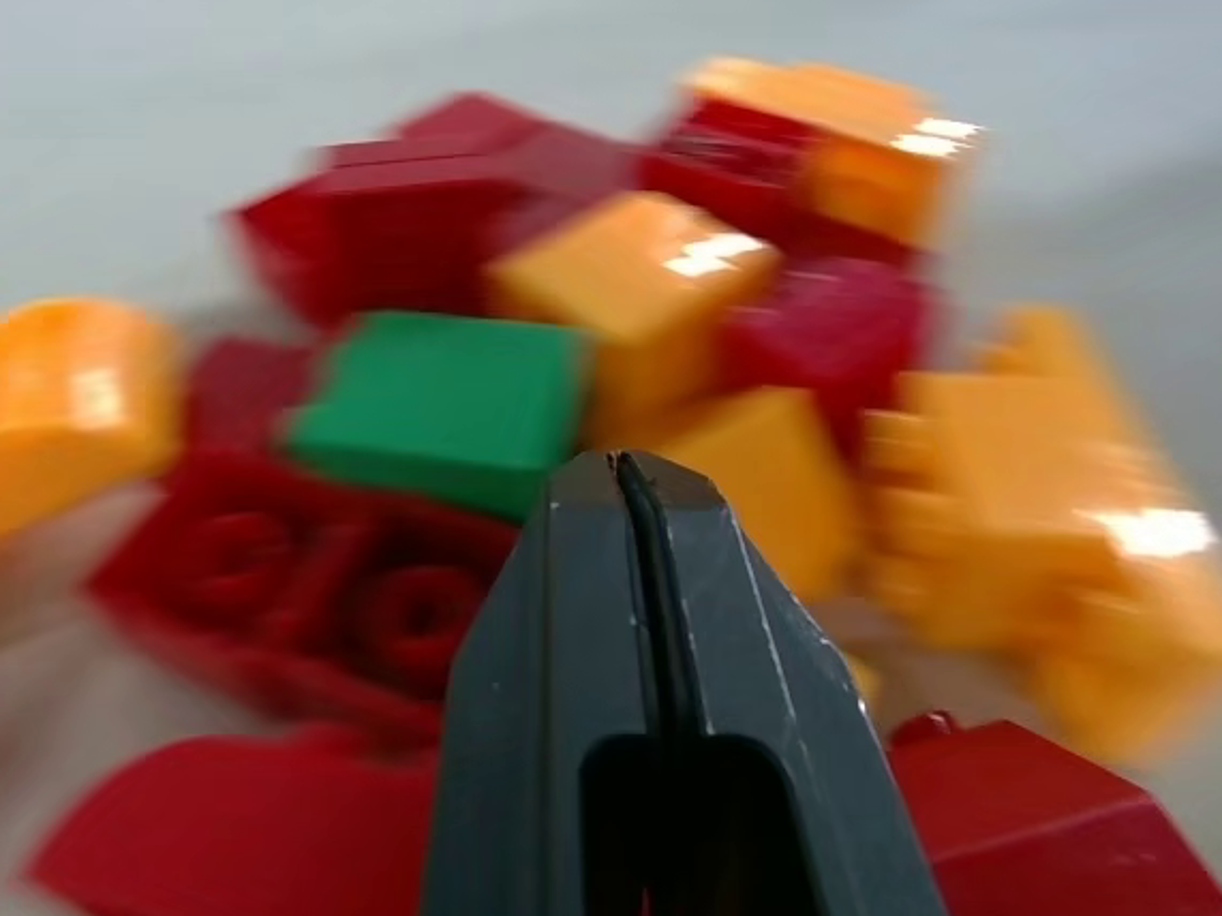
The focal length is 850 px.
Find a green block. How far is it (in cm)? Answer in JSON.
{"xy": [454, 409], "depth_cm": 12.5}
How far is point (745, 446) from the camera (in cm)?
12.4
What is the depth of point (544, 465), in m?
0.12
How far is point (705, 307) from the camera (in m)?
0.14
